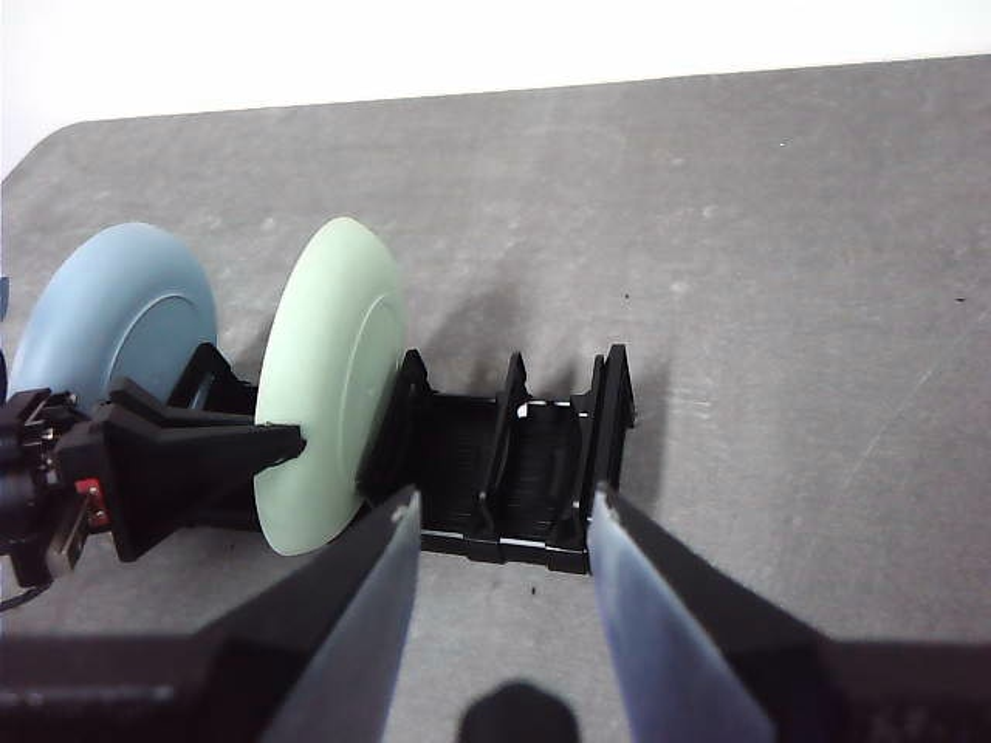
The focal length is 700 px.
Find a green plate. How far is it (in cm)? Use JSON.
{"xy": [325, 409], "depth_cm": 33.3}
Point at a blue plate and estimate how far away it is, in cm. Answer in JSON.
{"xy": [116, 316], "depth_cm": 40.2}
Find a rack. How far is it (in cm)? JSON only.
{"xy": [525, 465], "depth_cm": 47.1}
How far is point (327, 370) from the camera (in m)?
0.330
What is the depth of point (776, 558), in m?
0.407
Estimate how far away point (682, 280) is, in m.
0.546
